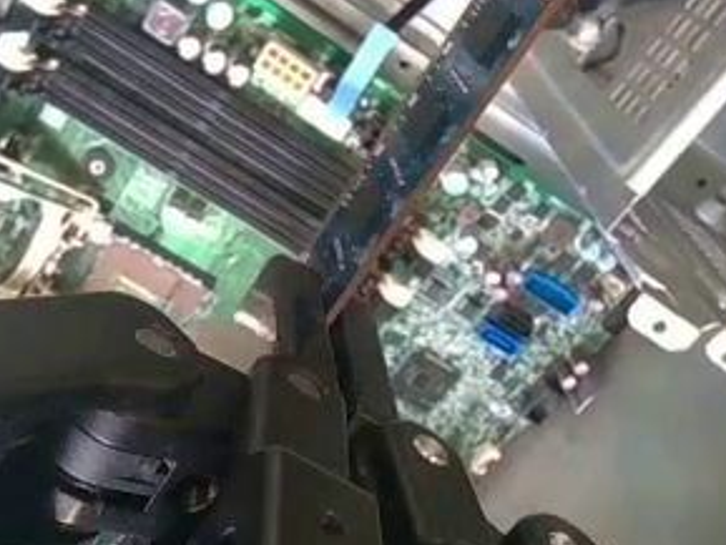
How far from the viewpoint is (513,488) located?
0.391 meters

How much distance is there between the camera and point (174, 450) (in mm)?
110

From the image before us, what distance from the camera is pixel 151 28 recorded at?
0.320 m

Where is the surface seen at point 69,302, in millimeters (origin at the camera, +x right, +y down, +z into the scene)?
(-33, 3, 109)

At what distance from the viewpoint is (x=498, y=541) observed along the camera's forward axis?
116 mm

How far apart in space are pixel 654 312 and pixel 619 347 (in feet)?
0.548

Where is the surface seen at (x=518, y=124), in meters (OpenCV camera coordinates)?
(0.054, -0.051, 0.359)

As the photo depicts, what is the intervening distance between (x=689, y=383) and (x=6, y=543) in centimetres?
27.7

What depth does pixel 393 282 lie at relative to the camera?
1.159ft

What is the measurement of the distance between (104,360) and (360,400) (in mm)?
44

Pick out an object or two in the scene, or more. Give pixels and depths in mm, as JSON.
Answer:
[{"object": "ram", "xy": [440, 116], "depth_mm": 144}]

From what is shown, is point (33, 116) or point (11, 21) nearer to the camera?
point (11, 21)

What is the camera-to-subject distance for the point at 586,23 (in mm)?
277

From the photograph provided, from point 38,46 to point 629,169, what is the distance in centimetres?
19.7

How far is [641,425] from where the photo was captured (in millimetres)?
345

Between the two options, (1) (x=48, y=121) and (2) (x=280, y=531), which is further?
(1) (x=48, y=121)

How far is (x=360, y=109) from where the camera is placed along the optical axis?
340 mm

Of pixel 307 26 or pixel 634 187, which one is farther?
pixel 307 26
